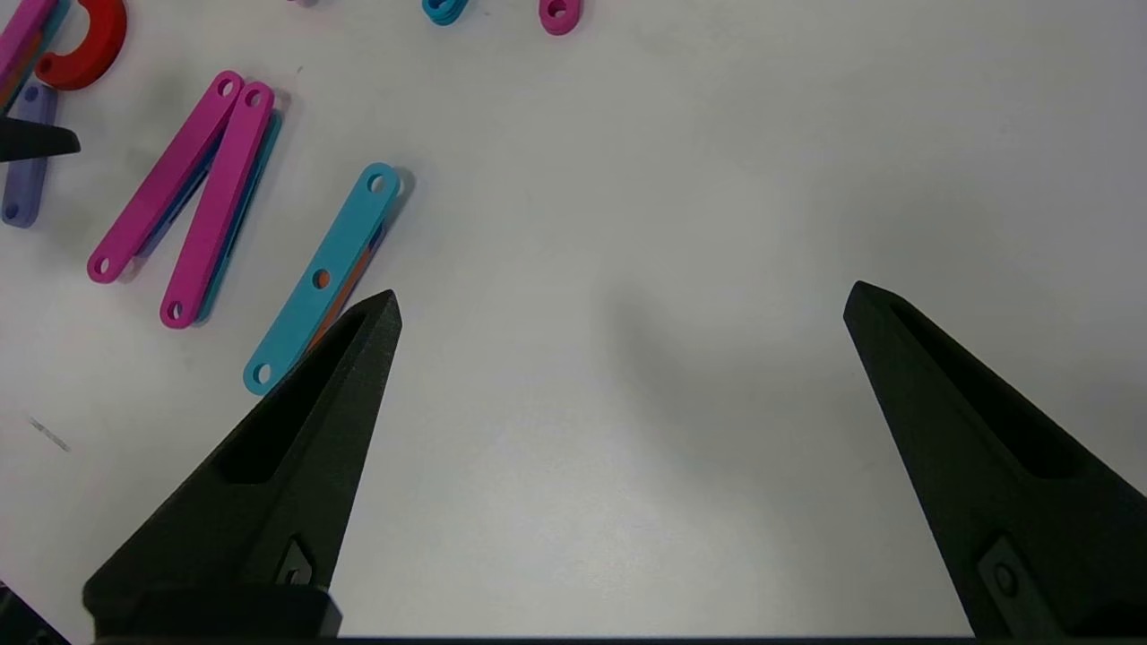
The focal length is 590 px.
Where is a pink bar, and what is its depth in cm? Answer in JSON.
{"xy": [237, 153], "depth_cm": 28.6}
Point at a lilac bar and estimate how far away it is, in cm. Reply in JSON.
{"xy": [38, 97], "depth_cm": 33.6}
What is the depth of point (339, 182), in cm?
28.3
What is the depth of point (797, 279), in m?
0.222
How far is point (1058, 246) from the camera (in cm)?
20.3
